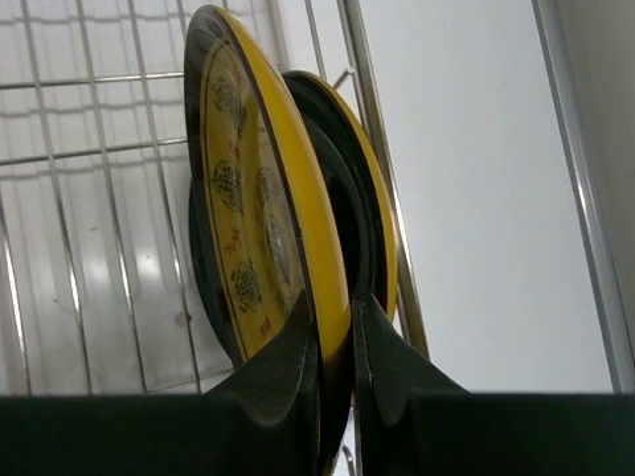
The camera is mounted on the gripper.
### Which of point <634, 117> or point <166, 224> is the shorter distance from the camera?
point <166, 224>

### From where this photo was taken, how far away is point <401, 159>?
Depth: 368 mm.

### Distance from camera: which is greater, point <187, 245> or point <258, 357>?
Point <187, 245> is further.

